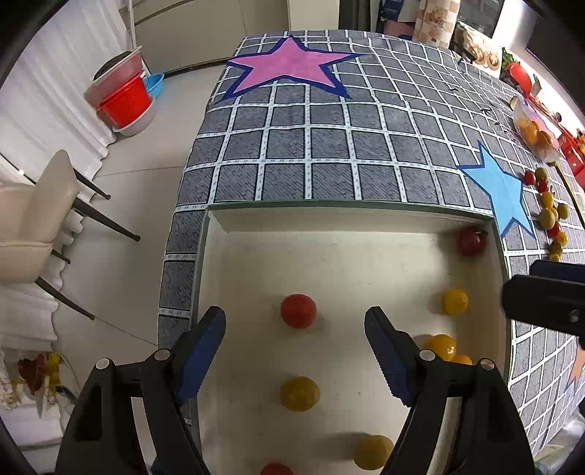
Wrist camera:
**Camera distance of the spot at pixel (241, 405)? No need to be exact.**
12cm

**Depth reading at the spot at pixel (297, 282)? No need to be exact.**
15cm

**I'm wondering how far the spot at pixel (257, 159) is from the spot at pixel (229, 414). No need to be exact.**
20cm

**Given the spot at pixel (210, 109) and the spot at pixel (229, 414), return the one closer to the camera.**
the spot at pixel (229, 414)

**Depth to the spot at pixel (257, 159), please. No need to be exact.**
18cm

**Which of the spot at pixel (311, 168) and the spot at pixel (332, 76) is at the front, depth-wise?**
the spot at pixel (311, 168)

